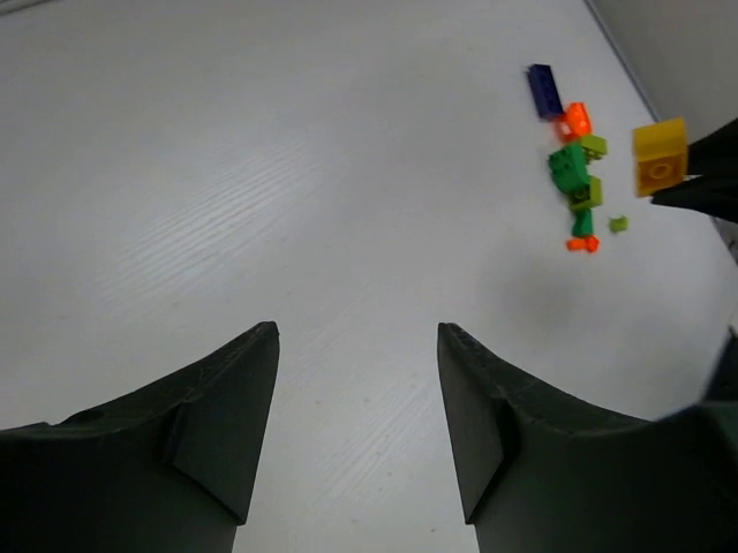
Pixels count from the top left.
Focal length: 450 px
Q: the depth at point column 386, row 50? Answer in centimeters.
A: around 43.5 centimeters
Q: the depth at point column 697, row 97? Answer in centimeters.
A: around 66.9 centimeters
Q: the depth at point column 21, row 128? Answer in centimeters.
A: around 28.1 centimeters
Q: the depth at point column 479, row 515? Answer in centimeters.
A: around 9.1 centimeters
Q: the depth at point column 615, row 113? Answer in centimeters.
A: around 60.9 centimeters
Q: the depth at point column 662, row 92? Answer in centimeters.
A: around 69.2 centimeters
